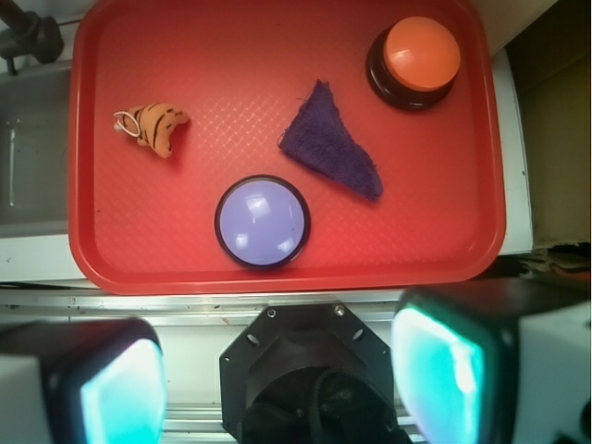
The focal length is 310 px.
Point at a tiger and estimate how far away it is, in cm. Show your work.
Location: (155, 125)
Endpoints: (138, 143), (157, 103)
Size in the image = √((157 - 138)² + (143 - 103)²) = 44 px
Real size ≈ 4.1 cm
Distance = focal length · real size / size in the image = 310 · 4.1 / 44 = 28.9 cm
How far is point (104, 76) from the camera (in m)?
0.296
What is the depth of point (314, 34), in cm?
30.1
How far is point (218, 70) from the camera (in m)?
0.298
